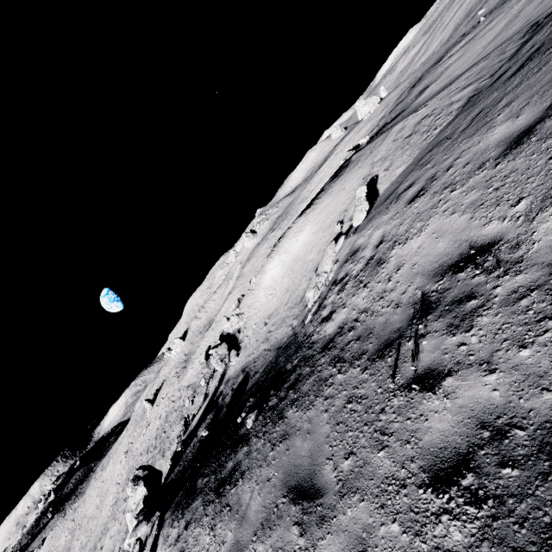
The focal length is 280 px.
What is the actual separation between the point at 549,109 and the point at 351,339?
5052 millimetres

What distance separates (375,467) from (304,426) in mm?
2050

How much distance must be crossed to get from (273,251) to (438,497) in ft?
61.9

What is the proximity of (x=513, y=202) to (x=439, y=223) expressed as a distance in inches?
49.7

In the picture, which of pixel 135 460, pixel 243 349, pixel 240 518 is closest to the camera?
pixel 240 518

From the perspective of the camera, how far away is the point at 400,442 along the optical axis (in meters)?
3.12

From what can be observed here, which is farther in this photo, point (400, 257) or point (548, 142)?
point (400, 257)

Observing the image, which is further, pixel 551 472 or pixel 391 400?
pixel 391 400

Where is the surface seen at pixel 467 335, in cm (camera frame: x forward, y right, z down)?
(327, 228, 70)

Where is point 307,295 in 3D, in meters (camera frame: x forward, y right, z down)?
(11.16, 1.27, 0.78)

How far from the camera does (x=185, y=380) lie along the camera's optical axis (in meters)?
43.4

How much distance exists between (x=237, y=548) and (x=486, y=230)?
622cm

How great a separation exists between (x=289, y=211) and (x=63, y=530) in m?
83.0

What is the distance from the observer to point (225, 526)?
5109mm

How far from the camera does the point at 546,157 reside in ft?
12.6

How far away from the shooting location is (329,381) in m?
5.40

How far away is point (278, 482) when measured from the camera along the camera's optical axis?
4.62 m

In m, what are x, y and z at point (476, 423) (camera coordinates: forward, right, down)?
(2.55, 1.85, 1.37)

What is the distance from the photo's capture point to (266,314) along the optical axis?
17.6 m

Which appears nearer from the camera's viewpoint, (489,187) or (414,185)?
(489,187)

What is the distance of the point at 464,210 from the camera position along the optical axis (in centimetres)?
468

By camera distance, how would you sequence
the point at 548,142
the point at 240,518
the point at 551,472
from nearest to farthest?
the point at 551,472
the point at 548,142
the point at 240,518

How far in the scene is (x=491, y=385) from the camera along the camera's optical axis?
8.72ft
